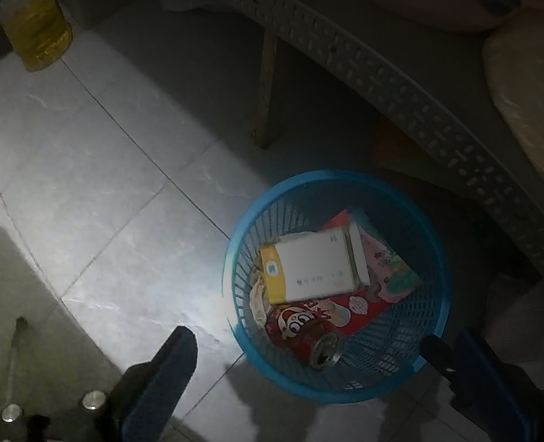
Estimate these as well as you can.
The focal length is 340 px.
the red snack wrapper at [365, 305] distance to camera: 387mm
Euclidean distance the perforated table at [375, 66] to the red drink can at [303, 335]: 307mm
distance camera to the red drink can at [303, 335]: 390mm
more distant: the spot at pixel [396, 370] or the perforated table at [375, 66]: The spot at pixel [396, 370]
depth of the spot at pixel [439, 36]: 256mm
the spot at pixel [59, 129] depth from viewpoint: 609mm
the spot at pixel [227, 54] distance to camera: 688mm
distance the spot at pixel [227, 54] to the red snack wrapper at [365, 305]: 608mm
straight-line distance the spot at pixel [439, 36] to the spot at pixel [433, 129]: 102mm
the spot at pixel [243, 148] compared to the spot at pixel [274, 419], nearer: The spot at pixel [274, 419]
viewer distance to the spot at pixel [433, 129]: 255mm
